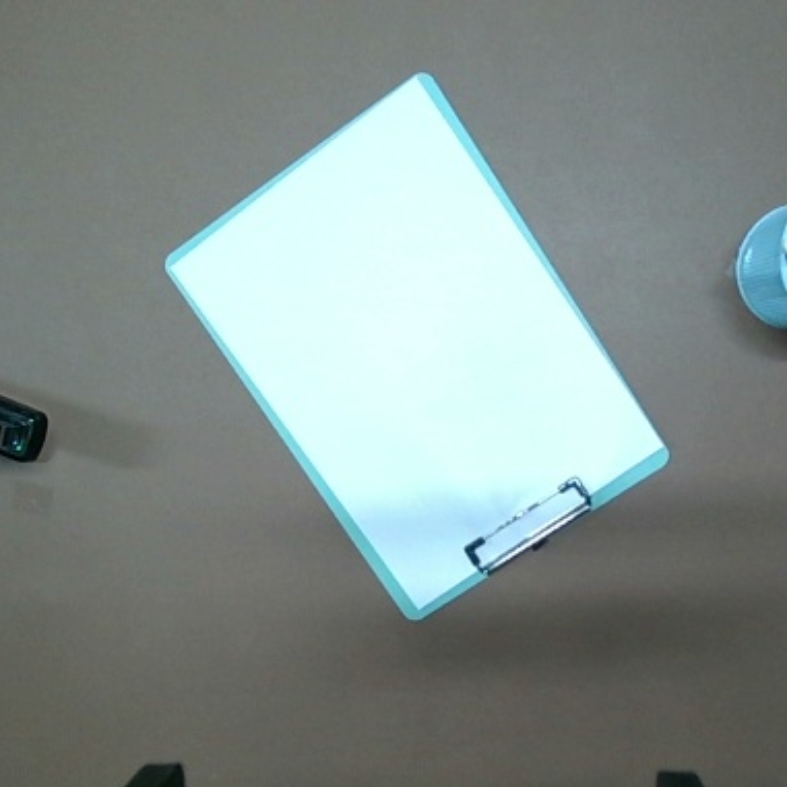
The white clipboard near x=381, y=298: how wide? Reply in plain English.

0.220 meters wide.

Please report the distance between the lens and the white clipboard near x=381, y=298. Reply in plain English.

Around 0.547 meters.

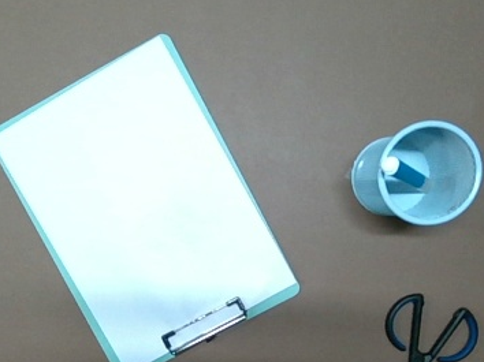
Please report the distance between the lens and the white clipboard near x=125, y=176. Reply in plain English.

Around 0.564 meters.

